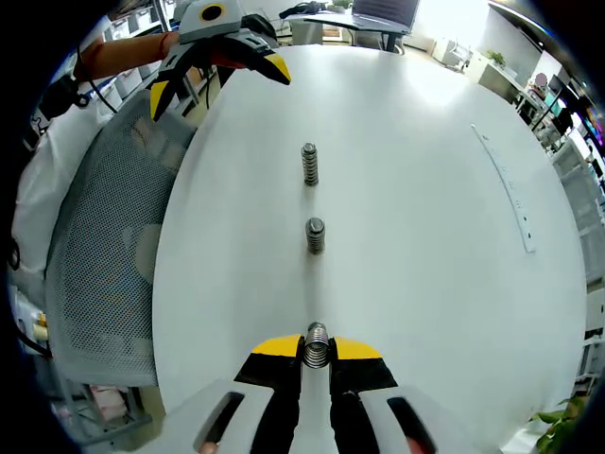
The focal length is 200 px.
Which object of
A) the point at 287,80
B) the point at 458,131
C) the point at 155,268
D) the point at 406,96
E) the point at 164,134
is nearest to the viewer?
the point at 287,80

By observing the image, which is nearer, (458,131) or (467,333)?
(467,333)

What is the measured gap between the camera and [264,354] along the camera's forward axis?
0.270 ft

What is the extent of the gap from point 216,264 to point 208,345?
0.092m

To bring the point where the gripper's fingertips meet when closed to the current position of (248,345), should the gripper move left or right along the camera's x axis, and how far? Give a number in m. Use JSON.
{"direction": "left", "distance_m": 0.068}

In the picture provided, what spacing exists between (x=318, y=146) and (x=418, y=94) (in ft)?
1.042

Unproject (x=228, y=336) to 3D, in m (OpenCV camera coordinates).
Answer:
(-0.086, 0.098, 0.178)

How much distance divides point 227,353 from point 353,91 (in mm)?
464

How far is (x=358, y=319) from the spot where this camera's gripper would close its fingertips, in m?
0.072

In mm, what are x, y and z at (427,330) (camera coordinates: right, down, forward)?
(124, 95, 174)

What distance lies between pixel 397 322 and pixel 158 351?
0.934 ft

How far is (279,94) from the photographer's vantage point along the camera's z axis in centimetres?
30.7

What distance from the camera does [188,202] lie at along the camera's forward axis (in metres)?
0.231

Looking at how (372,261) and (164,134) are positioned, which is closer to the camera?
(372,261)

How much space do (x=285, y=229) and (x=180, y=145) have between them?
27.4 cm

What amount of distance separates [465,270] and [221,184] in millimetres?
329

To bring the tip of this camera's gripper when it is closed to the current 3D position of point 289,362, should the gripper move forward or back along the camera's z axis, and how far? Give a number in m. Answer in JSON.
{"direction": "back", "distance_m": 0.050}

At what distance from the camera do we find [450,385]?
14.7 centimetres

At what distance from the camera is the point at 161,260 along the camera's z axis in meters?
0.205

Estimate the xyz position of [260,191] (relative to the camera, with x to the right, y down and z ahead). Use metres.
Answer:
(-0.062, -0.060, 0.231)

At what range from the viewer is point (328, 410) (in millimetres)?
150

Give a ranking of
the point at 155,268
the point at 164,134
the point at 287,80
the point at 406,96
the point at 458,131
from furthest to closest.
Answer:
the point at 406,96
the point at 458,131
the point at 164,134
the point at 155,268
the point at 287,80

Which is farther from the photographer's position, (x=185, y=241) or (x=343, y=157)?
(x=343, y=157)

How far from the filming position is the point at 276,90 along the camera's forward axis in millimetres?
313

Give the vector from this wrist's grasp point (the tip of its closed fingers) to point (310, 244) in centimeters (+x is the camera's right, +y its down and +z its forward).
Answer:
(-0.5, -5.9, 6.4)

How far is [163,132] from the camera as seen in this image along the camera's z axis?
24.1cm

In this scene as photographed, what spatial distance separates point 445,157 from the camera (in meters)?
0.250
